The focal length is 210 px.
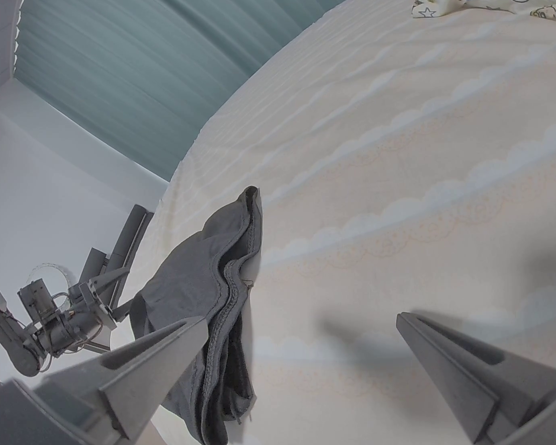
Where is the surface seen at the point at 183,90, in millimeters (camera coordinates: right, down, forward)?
(-791, -1067, 1452)

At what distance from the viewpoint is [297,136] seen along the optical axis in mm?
256

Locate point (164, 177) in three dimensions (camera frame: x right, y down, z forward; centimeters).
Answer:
(-138.5, -53.3, 234.3)

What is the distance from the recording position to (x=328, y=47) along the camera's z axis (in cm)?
37.0

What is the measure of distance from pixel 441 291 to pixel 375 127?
0.468ft

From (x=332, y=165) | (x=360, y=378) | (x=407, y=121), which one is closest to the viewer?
(x=360, y=378)

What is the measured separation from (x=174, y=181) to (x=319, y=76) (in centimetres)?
88.9

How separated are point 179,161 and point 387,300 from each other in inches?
95.78

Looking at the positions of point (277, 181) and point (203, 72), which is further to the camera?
point (203, 72)

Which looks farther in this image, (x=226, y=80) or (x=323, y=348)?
(x=226, y=80)

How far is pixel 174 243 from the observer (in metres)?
0.451

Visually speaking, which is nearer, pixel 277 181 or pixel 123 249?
pixel 277 181

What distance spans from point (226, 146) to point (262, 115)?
13.5 centimetres

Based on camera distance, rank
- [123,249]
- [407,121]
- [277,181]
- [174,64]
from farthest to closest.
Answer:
[123,249] > [174,64] > [277,181] > [407,121]

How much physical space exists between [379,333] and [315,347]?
0.042 metres

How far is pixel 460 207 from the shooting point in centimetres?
8.8

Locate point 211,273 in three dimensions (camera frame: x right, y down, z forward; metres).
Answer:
(-0.067, 0.052, 0.205)

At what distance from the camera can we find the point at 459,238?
8.3cm

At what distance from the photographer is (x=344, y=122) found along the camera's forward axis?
0.639 feet

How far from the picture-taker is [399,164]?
0.129 m

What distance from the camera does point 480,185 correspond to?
3.23 inches

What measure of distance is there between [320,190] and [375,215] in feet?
0.203

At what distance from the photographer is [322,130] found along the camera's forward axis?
21.9cm
